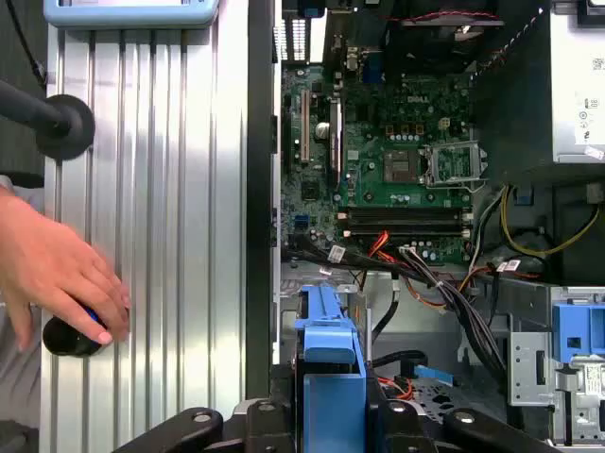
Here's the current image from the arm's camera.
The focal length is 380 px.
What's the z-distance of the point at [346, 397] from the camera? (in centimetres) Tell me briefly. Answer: I'd estimate 12 centimetres.
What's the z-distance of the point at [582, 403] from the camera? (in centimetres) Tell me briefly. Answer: I'd estimate 31 centimetres.
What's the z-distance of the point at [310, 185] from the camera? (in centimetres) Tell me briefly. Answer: I'd estimate 45 centimetres.
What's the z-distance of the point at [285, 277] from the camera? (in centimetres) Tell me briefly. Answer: I'd estimate 46 centimetres.
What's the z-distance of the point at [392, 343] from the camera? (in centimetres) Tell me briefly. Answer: I'd estimate 47 centimetres.
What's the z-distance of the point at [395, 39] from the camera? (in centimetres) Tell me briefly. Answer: I'd estimate 36 centimetres.
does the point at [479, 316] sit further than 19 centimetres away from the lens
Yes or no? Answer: yes
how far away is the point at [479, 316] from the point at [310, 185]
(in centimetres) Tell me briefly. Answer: Around 23 centimetres, point to point.
